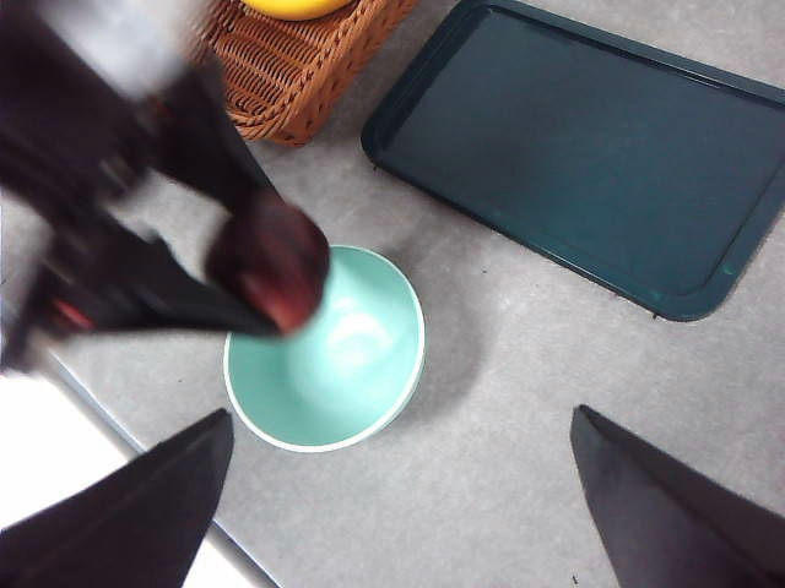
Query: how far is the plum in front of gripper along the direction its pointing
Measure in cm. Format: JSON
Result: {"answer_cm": 10.7}
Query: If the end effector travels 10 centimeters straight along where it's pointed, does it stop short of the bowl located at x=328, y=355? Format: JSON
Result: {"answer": true}
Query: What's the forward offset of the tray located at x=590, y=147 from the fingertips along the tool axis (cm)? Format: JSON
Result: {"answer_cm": 27.2}
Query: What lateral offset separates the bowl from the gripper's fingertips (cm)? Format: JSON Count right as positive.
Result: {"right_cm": -5.0}
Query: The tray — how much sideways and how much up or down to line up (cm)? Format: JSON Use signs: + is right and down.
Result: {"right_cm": 12.4, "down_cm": -2.9}
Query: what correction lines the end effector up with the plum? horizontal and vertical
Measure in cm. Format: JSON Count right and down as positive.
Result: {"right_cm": -5.2, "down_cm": -0.4}
